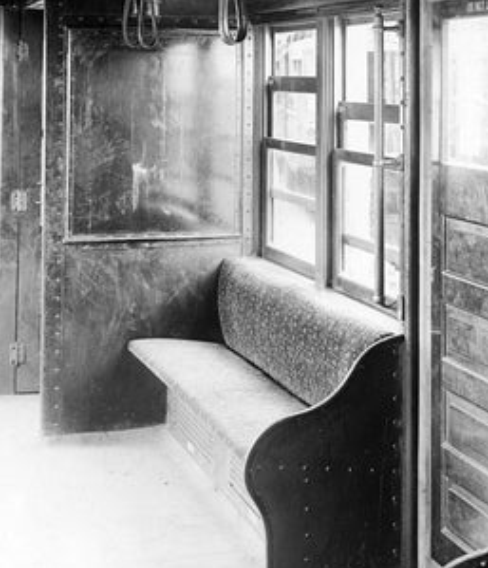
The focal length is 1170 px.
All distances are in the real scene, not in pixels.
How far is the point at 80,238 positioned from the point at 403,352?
7.91 ft

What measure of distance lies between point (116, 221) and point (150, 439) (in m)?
1.19

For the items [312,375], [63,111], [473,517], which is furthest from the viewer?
[63,111]

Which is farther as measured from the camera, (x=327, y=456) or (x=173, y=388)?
(x=173, y=388)

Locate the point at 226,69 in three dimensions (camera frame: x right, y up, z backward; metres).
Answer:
(-0.10, 1.21, -6.54)

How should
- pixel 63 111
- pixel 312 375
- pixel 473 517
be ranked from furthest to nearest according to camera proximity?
pixel 63 111
pixel 312 375
pixel 473 517

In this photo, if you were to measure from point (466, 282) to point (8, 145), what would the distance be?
390 centimetres

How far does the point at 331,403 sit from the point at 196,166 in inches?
95.1

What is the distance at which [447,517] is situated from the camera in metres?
4.44

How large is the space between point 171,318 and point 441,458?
7.82ft

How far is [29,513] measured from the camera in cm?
541

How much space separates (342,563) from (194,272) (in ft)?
7.59

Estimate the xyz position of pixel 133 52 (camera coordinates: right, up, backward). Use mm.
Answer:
(-606, 1269, -6356)

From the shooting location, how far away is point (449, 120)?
4.29m

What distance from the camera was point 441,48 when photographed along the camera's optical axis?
430 centimetres

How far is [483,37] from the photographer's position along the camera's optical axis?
4029mm

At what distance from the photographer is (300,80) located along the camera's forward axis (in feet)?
19.7

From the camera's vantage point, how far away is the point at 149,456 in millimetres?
6181

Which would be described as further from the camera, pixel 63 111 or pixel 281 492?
pixel 63 111

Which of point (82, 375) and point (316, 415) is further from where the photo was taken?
point (82, 375)

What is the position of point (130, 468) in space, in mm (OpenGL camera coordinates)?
(-566, -912, -5999)

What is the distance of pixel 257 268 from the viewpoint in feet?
20.5

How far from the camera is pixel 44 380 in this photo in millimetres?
6419
